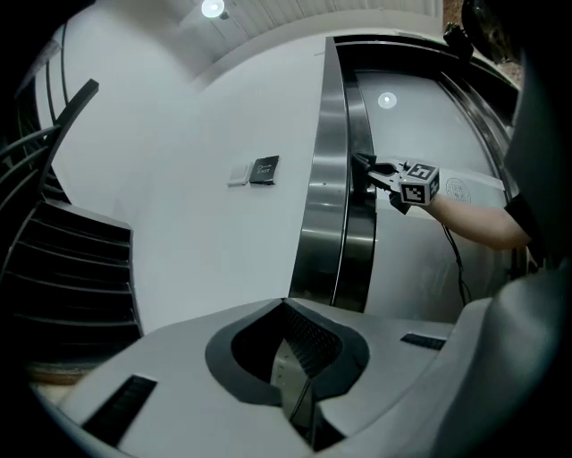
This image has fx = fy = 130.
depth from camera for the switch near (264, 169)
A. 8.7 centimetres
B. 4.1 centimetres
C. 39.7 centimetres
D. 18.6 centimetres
C.
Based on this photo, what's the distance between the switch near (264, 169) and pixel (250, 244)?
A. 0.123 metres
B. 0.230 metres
B.
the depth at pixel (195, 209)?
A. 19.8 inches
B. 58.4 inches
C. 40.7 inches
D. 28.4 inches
A.
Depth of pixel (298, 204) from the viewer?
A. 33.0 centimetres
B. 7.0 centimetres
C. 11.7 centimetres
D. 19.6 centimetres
A.
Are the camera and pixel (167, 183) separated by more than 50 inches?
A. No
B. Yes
A.
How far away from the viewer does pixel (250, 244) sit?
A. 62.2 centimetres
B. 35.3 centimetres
B.
